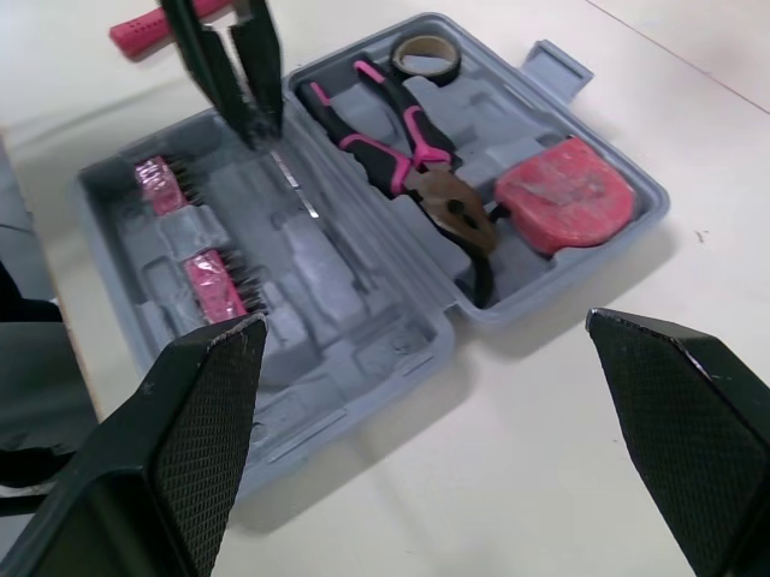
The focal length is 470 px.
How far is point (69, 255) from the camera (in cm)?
25.4
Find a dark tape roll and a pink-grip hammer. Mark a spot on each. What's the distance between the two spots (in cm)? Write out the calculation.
Dark tape roll: at (434, 51), depth: about 29.6 cm
Pink-grip hammer: at (146, 30), depth: about 33.4 cm
Gap in the image plane: about 20.7 cm
Depth gap = 33.4 - 29.6 = 3.8 cm
Straight-line distance = sqrt(gap in the image plane^2 + depth gap^2) = sqrt(20.7^2 + 3.8^2) = 21.0 cm
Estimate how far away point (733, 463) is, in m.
0.06
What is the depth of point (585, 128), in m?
0.24
